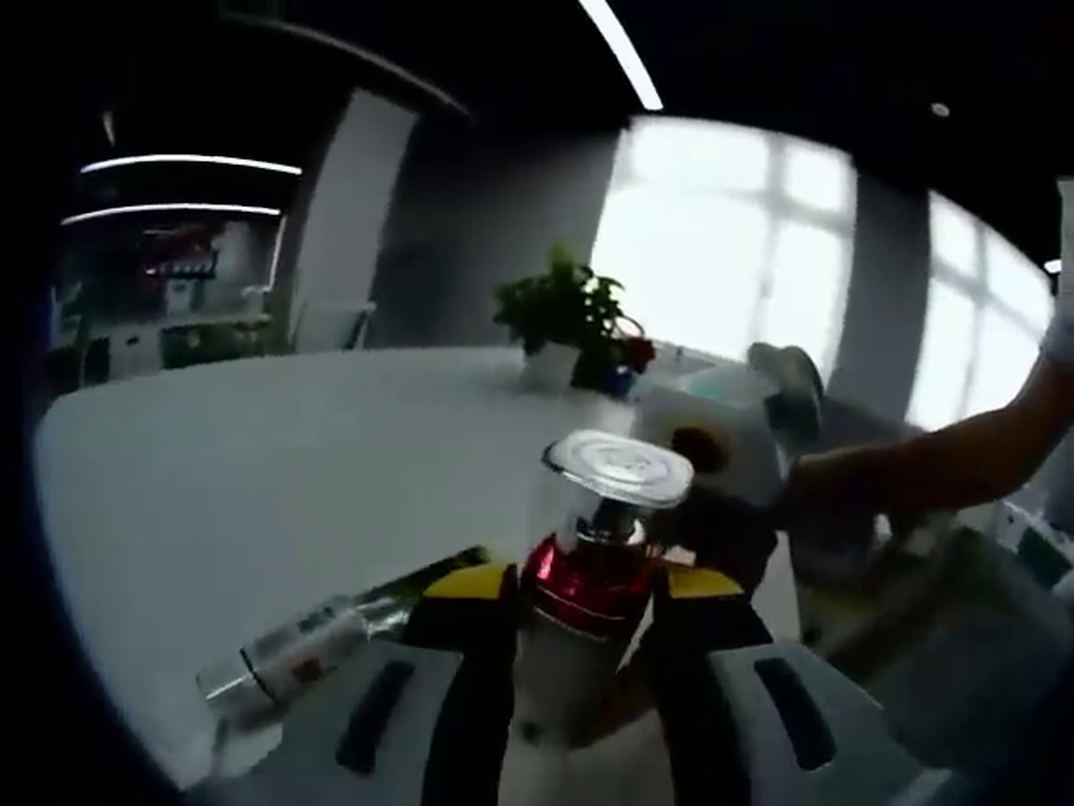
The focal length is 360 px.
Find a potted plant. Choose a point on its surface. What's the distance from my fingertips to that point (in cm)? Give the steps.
Where the fingertips would meet: pixel (566, 551), depth ≈ 12.4 cm
Potted plant: pixel (561, 311), depth ≈ 86.9 cm
Ahead = object depth - fingertip depth = 86.9 - 12.4 = 74.5 cm
Right of the fingertips ≈ -2.7 cm
Down from the fingertips ≈ -30.7 cm
Distance = sqrt(ahead^2 + right^2 + down^2) = sqrt(74.5^2 + (-2.7)^2 + (-30.7)^2) = 80.6 cm
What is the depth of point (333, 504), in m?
0.27
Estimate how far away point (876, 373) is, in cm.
157.5
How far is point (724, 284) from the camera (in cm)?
191.4
